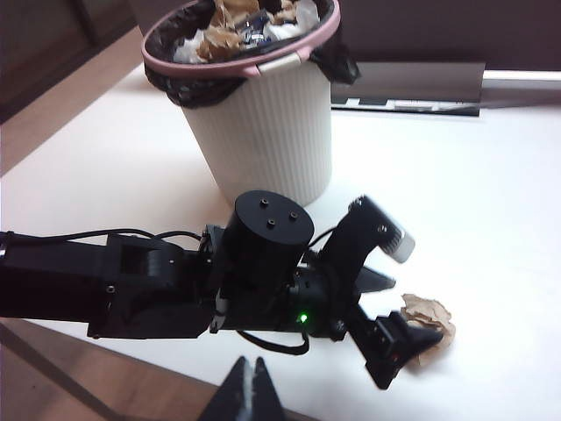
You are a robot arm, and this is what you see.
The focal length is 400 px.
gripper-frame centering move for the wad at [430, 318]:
Right 15.7 cm / down 23.8 cm
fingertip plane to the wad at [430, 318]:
24.1 cm
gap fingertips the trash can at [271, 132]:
41.6 cm
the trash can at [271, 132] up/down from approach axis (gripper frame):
Down 9.3 cm
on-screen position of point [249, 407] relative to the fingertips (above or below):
Below
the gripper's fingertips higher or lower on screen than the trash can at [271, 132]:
Lower
